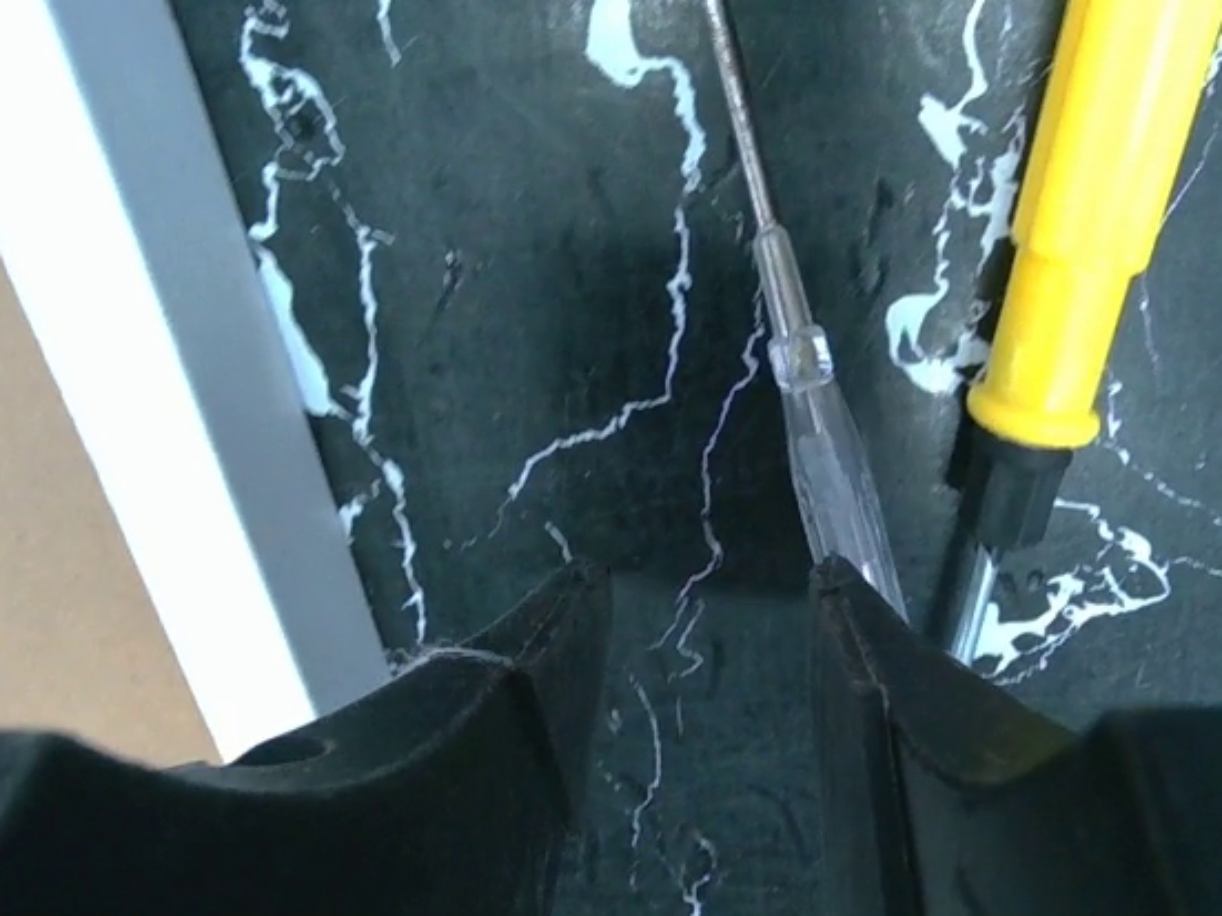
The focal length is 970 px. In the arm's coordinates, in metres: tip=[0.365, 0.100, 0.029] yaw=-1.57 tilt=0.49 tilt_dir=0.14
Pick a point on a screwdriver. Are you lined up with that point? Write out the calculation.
Screwdriver: at (832, 484)
Where the gripper would land: (712, 532)
Offset right in the picture: about 0.020 m
Offset up in the picture: about 0.012 m
Picture right, in the arm's axes = (cos(yaw), sin(yaw)) = (cos(-1.57), sin(-1.57)) = (0.001, -1.000)
Picture up, in the arm's axes = (-sin(yaw), cos(yaw)) = (1.000, 0.001)
Move = offset right * picture right + offset up * picture up = 0.020 * (0.001, -1.000) + 0.012 * (1.000, 0.001) = (0.012, -0.020) m
New position = tip + move = (0.365, 0.100) + (0.012, -0.020) = (0.377, 0.080) m
Length of the move = sqrt(0.012^2 + (-0.020)^2) = 0.023 m
Lined up (within 0.02 m)? 0.023 >= 0.02, so no
